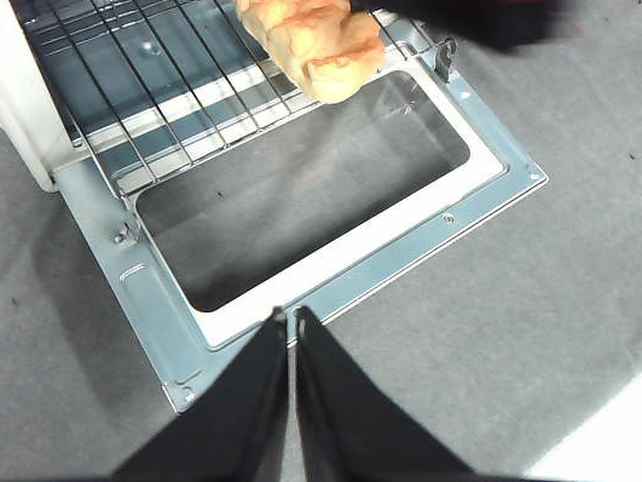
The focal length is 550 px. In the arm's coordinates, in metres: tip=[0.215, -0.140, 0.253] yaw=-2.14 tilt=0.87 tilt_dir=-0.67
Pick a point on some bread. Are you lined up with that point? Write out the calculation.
Bread: pixel (325, 46)
Where the gripper would land if lowered straight down: (250, 419)
Error right in the image ≈ 0.031 m
Error up in the image ≈ 0.184 m
Image right, in the arm's axes = (cos(yaw), sin(yaw)) = (cos(-2.14), sin(-2.14)) = (-0.539, -0.842)
Image up, in the arm's axes = (-sin(yaw), cos(yaw)) = (0.842, -0.539)
Move = error right · image right + error up · image up = 0.031 · (-0.539, -0.842) + 0.184 · (0.842, -0.539) = (0.138, -0.125) m
New position = tip + move = (0.215, -0.140) + (0.138, -0.125) = (0.353, -0.265) m
Distance to move = √(0.138² + (-0.125)²) = 0.186 m
Lined up (within 0.02 m)? 0.186 ≥ 0.02, so no
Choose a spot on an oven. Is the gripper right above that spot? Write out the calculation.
Oven: pixel (229, 198)
Where the gripper would land if lowered straight down: (250, 419)
Error right in the image ≈ -0.020 m
Error up in the image ≈ 0.145 m
Image right, in the arm's axes = (cos(yaw), sin(yaw)) = (cos(-2.14), sin(-2.14)) = (-0.539, -0.842)
Image up, in the arm's axes = (-sin(yaw), cos(yaw)) = (0.842, -0.539)
Move = error right · image right + error up · image up = -0.020 · (-0.539, -0.842) + 0.145 · (0.842, -0.539) = (0.133, -0.061) m
New position = tip + move = (0.215, -0.140) + (0.133, -0.061) = (0.348, -0.201) m
Distance to move = √(0.133² + (-0.061)²) = 0.146 m
Lined up (within 0.02 m)? 0.146 ≥ 0.02, so no
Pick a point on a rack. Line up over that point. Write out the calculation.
Rack: pixel (158, 81)
Where the gripper would land if lowered straight down: (250, 419)
Error right in the image ≈ -0.075 m
Error up in the image ≈ 0.220 m
Image right, in the arm's axes = (cos(yaw), sin(yaw)) = (cos(-2.14), sin(-2.14)) = (-0.539, -0.842)
Image up, in the arm's axes = (-sin(yaw), cos(yaw)) = (0.842, -0.539)
Move = error right · image right + error up · image up = -0.075 · (-0.539, -0.842) + 0.220 · (0.842, -0.539) = (0.226, -0.055) m
New position = tip + move = (0.215, -0.140) + (0.226, -0.055) = (0.441, -0.195) m
Distance to move = √(0.226² + (-0.055)²) = 0.233 m
Lined up to begin with (within 0.02 m)? 0.233 ≥ 0.02, so no
